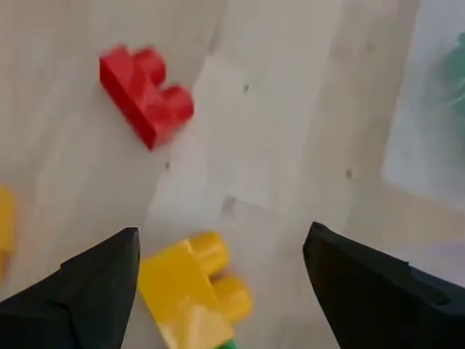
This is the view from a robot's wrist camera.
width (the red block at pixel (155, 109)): 3.7cm
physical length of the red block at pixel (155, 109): 6.5cm
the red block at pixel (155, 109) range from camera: 20.5cm
